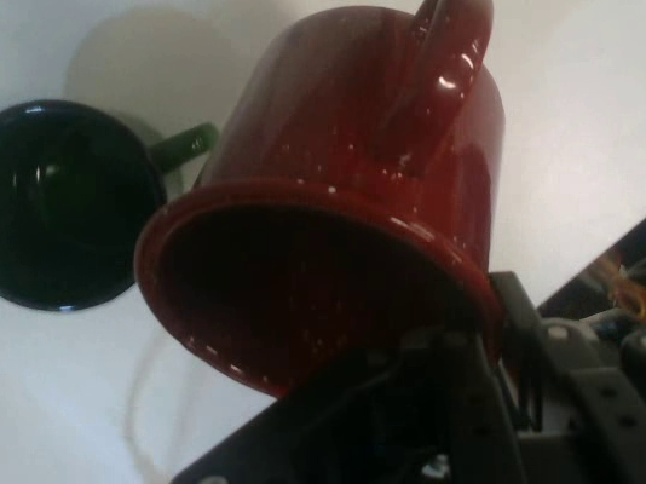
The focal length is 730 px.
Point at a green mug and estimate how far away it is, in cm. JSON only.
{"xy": [51, 206], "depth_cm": 38.0}
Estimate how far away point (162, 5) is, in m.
0.371
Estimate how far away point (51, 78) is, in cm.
37.3
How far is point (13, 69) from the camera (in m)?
0.371
